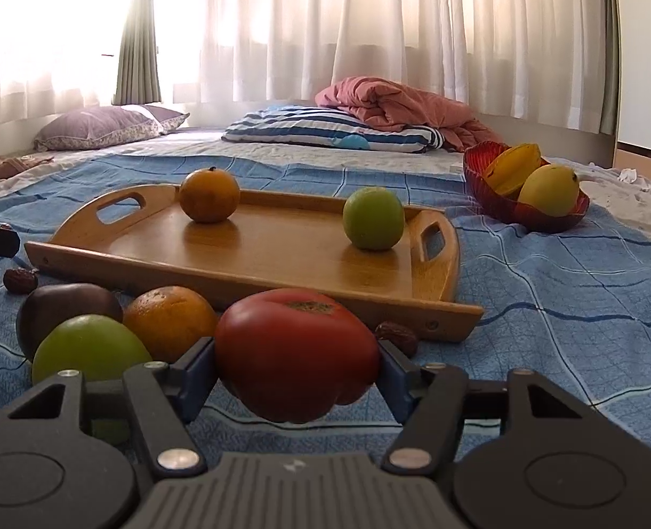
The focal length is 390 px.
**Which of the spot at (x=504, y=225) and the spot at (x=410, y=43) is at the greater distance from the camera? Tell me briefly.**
Probably the spot at (x=410, y=43).

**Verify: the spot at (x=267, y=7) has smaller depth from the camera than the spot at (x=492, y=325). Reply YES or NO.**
NO

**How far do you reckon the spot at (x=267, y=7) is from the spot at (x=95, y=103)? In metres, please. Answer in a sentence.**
I'd say 0.893 m.

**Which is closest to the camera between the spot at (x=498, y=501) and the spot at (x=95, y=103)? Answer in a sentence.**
That would be the spot at (x=498, y=501).

